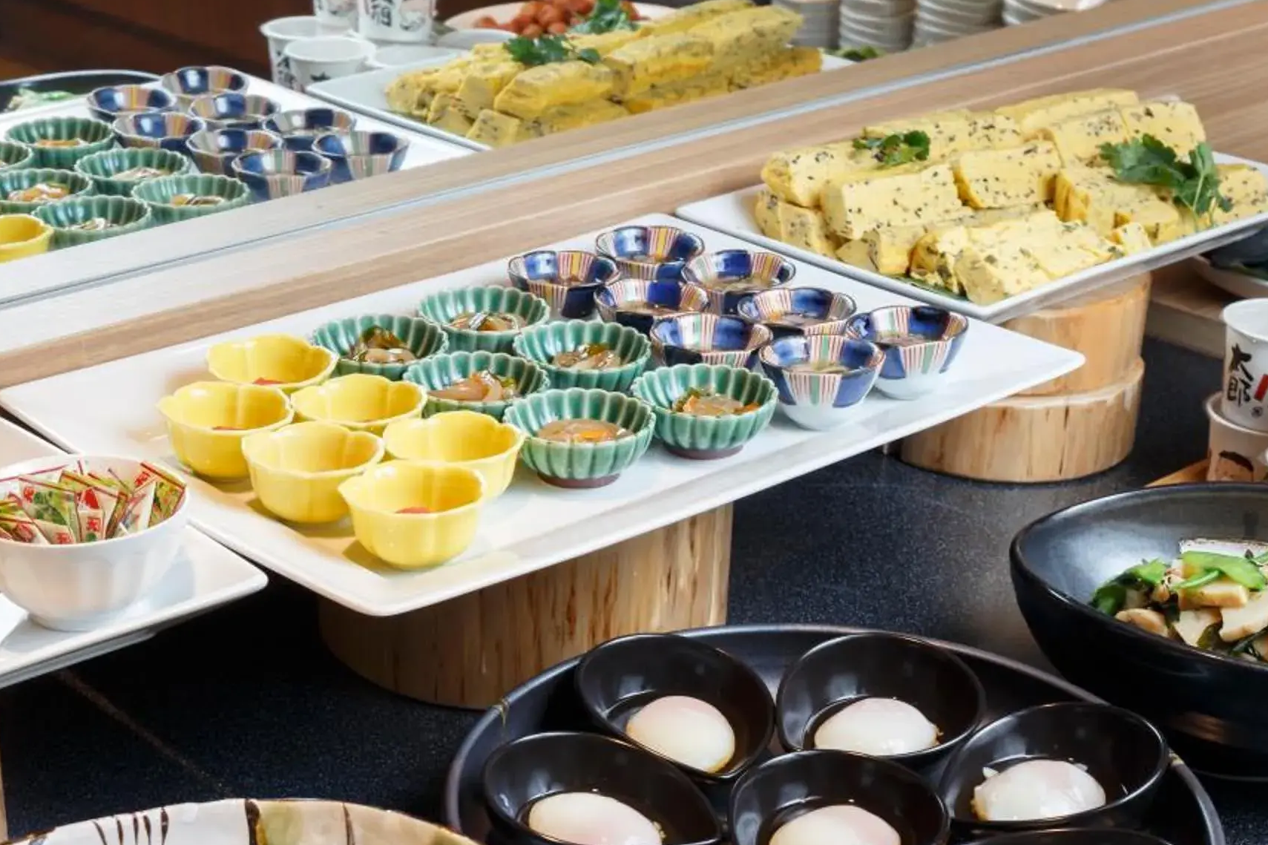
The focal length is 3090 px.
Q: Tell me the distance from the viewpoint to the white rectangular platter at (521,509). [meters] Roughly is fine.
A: Roughly 1.4 meters.
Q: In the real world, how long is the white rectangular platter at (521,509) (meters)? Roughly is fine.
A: 0.5 meters, roughly.
